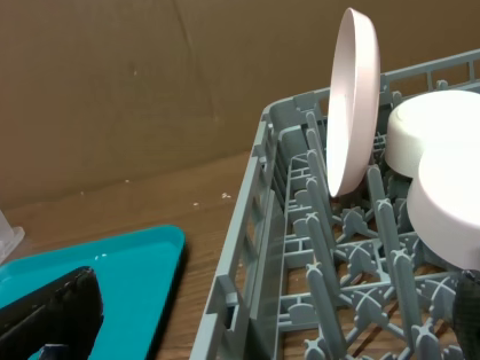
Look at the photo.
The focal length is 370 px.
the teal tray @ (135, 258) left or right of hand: left
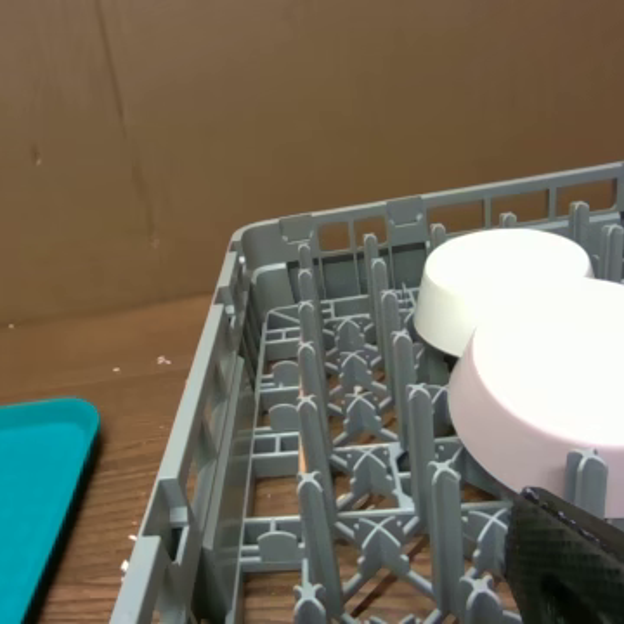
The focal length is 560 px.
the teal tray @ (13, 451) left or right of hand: left
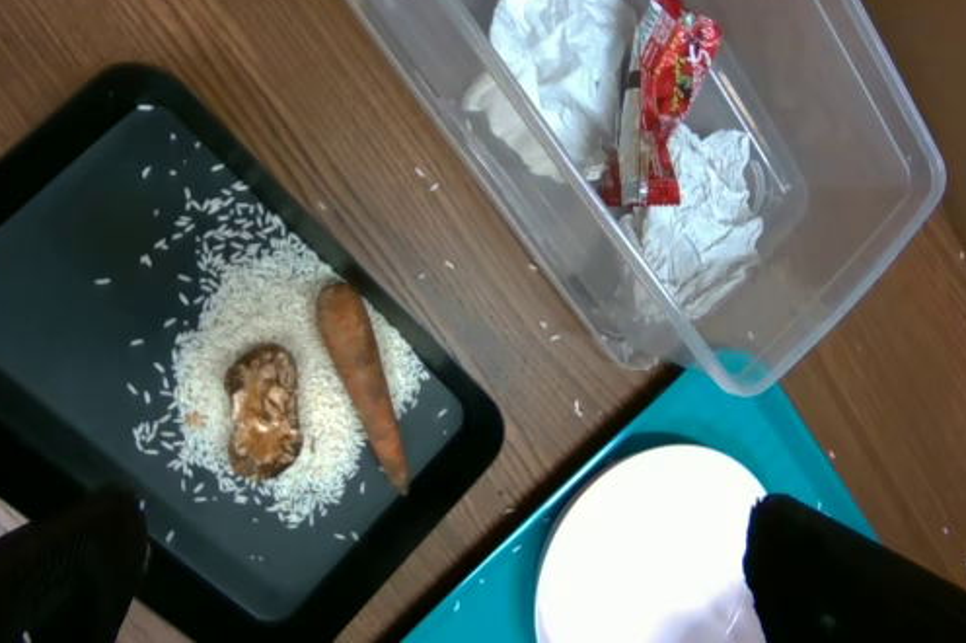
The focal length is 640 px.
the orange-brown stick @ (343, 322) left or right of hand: left
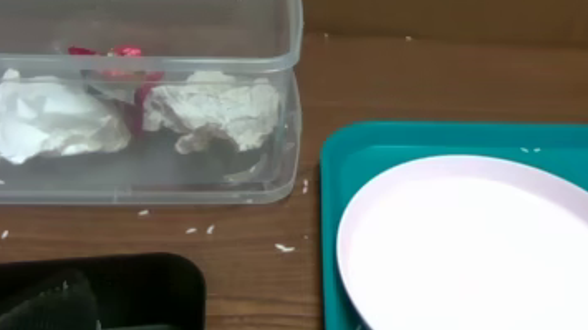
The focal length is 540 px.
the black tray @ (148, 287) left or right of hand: left
